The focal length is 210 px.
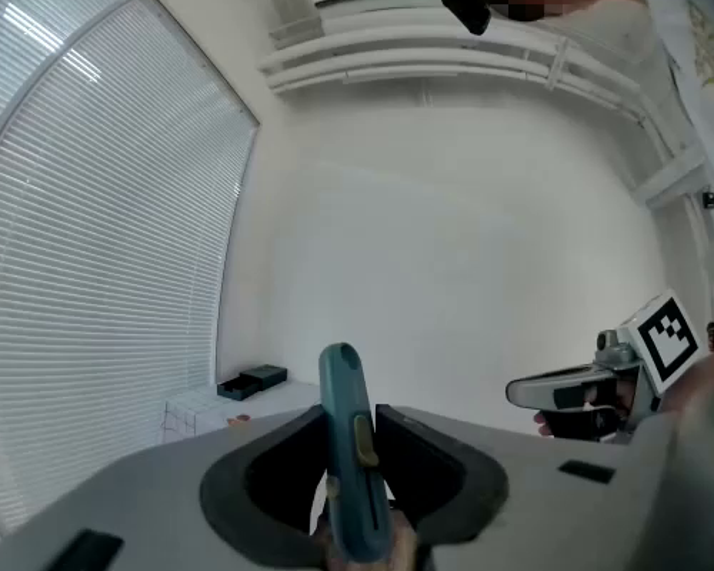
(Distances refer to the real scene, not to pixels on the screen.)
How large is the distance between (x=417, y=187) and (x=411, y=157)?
9.22 inches

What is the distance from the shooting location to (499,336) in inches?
37.44

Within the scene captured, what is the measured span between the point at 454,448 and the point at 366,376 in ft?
3.462

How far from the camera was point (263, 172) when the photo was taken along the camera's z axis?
1265 millimetres

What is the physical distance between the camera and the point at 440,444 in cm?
6.3

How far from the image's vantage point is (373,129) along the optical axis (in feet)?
4.439

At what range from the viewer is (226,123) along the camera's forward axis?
3.038 ft

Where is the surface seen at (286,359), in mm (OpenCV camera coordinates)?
(-400, 415, 1135)

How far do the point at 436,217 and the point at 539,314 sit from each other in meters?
0.746

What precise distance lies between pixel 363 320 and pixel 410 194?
762mm

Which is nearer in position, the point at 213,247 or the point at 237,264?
the point at 213,247

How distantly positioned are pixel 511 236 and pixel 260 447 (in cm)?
135.3

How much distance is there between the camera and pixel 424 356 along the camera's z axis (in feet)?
3.292

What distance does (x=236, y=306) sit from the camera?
1.055 metres

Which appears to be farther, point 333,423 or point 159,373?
point 159,373

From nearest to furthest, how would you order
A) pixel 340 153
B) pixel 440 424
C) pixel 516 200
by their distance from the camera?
pixel 440 424 < pixel 516 200 < pixel 340 153

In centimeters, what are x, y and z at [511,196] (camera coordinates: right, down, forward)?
(89.8, -53.1, 107.9)

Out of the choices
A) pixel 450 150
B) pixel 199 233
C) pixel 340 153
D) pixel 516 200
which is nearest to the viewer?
pixel 199 233

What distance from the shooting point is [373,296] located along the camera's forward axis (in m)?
1.116

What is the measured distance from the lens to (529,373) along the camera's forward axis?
87.5 centimetres

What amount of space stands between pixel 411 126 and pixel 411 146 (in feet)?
0.658

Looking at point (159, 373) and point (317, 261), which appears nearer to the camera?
point (159, 373)

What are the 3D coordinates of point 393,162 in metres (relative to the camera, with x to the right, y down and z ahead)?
(0.231, -0.774, 1.261)
